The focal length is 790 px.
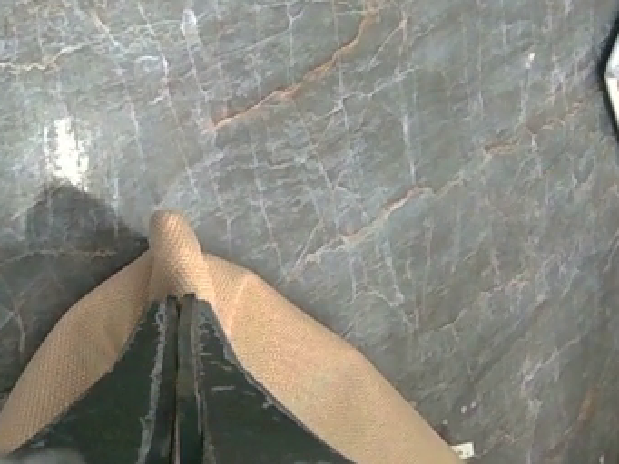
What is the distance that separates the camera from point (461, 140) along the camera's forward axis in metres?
0.27

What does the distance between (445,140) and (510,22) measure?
0.05 meters

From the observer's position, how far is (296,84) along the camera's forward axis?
0.656ft

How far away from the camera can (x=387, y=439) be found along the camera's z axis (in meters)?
0.22

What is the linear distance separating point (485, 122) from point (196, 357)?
0.639 ft

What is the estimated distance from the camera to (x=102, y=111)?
0.15 metres

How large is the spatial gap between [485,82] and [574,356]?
0.17 metres

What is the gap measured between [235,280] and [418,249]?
92 millimetres

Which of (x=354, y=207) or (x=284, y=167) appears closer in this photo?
(x=284, y=167)

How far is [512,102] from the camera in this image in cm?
29.4

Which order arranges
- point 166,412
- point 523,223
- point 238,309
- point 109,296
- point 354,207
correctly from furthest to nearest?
1. point 523,223
2. point 354,207
3. point 238,309
4. point 109,296
5. point 166,412

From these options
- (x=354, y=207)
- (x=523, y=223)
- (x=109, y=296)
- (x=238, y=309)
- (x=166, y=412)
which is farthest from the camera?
(x=523, y=223)

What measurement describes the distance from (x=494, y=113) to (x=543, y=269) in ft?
0.29

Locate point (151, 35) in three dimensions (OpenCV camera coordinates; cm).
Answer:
(-3.3, -4.1, 16.1)

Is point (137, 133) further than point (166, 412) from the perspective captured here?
Yes

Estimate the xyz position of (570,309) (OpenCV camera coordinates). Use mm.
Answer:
(116, 35, 377)

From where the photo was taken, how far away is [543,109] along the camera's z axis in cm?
31.4

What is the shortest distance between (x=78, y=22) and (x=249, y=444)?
98 mm

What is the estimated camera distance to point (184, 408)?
0.09 meters

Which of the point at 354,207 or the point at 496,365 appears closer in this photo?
the point at 354,207

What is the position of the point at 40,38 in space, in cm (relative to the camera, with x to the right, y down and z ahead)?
(-5.0, -3.6, 14.1)

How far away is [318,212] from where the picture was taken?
21.7 cm

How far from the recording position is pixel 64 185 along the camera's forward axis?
0.494ft
